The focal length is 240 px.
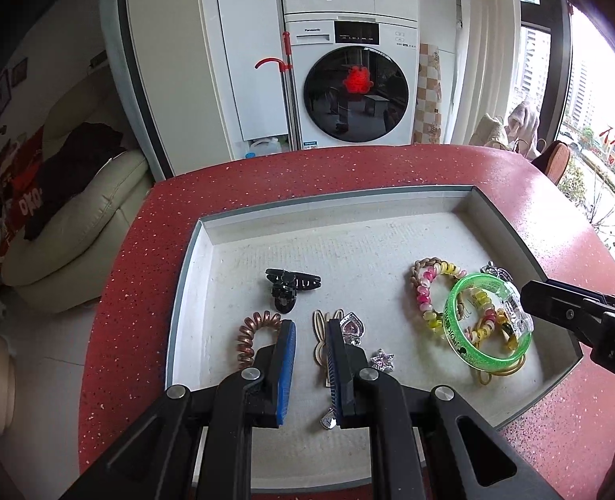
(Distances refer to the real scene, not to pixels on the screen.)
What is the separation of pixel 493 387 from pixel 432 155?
1.139 feet

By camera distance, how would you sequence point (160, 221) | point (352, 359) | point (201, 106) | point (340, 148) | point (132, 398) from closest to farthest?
point (352, 359) → point (132, 398) → point (160, 221) → point (340, 148) → point (201, 106)

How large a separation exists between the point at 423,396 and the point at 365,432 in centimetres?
7.5

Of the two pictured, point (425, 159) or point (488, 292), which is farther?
point (425, 159)

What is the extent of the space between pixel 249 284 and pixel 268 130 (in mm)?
1082

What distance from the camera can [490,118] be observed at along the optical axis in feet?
1.998

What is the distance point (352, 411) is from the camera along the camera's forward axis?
0.064 m

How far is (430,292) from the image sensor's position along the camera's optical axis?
172mm

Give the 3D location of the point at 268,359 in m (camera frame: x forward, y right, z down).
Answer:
(0.089, -0.016, 0.043)

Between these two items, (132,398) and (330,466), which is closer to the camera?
(330,466)

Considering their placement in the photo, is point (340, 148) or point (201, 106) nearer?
point (340, 148)

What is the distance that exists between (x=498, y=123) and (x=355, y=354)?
91.9 cm

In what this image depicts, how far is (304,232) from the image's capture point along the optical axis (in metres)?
0.232

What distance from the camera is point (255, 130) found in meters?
1.068

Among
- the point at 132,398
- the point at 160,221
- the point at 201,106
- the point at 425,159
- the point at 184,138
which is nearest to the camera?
the point at 132,398

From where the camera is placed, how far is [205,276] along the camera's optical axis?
203mm

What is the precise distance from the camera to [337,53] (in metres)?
0.791

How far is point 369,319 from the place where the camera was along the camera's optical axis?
0.165 m

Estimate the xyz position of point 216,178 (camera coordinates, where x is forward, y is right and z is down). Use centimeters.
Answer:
(33.8, -13.5, -10.8)

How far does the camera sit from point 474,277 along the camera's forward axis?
151 mm

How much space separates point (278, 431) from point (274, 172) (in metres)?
0.306

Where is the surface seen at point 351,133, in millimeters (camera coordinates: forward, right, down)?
(1089, 209, -569)

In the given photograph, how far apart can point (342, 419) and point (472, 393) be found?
0.397ft
